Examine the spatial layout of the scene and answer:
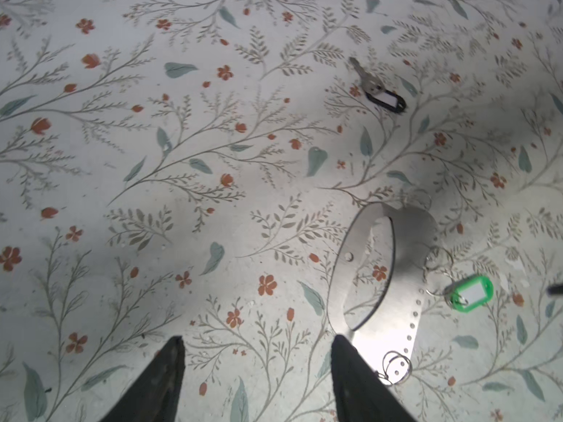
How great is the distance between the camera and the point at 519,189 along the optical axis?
0.30m

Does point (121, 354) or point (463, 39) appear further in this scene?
point (463, 39)

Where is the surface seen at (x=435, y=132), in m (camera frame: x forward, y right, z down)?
(0.292, 0.169, -0.082)

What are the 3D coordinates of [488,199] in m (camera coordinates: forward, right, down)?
(0.285, 0.218, -0.011)

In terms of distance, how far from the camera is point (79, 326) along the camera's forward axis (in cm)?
16.4

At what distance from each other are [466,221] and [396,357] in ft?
0.49

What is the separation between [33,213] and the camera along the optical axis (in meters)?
0.17

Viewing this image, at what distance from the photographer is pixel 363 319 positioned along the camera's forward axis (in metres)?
0.22

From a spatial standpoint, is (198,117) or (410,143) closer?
(198,117)

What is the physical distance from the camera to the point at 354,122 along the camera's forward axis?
0.27 metres

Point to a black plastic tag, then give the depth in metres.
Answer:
(386, 98), 0.286 metres

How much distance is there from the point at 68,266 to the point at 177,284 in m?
0.08

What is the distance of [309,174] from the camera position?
0.791 feet

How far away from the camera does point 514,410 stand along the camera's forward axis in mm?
233

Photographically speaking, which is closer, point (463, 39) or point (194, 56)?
point (194, 56)

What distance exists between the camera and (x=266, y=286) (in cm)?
20.6

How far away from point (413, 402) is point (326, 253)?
130 millimetres

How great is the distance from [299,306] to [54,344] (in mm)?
184
